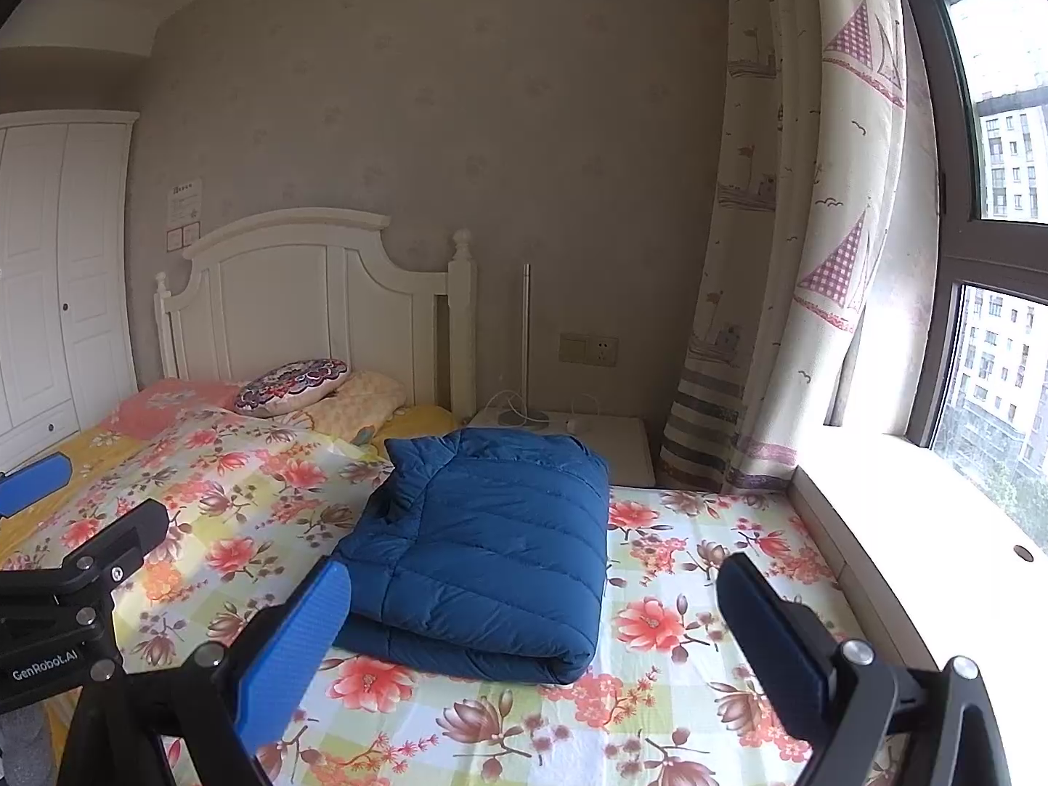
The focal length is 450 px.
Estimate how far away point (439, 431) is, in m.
1.254
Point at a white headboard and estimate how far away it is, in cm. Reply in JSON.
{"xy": [282, 285], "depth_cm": 134.1}
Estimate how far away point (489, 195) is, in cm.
118.2
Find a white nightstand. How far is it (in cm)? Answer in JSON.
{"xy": [617, 439], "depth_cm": 121.1}
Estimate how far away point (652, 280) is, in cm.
119.8
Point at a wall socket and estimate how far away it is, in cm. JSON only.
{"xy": [577, 348], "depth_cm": 130.8}
